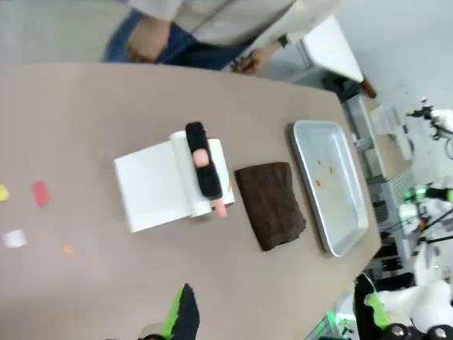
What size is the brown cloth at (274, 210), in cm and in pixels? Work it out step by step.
True span: about 16.4 cm
Opposite edges: (260, 164), (285, 242)
Span in the image = sqrt((285 - 260)^2 + (242 - 164)^2) = 82 px
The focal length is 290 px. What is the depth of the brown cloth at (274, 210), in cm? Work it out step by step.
Depth = focal length * true span / span in the image = 290 * 16.4 / 82 = 58.0 cm
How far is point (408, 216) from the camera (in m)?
1.85
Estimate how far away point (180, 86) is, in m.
0.48
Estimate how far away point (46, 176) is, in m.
0.29
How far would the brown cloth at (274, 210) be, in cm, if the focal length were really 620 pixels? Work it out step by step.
Depth = focal length * true span / span in the image = 620 * 16.4 / 82 = 124.0 cm
